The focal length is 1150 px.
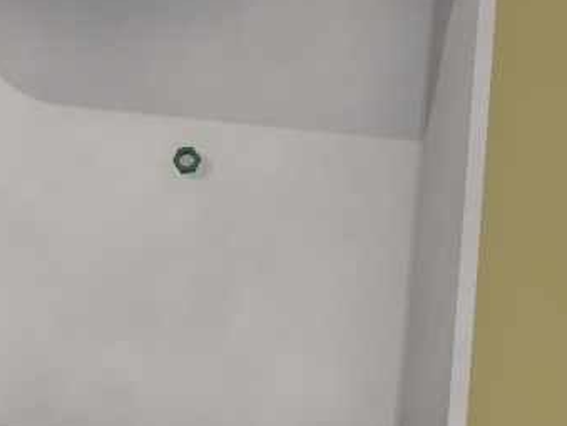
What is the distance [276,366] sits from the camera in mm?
452

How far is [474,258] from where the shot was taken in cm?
34.5

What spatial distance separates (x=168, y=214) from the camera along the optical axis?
46.6 cm

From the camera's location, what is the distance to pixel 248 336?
17.89 inches

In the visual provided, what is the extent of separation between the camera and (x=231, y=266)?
18.17 inches

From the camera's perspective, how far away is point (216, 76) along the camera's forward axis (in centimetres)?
48.2
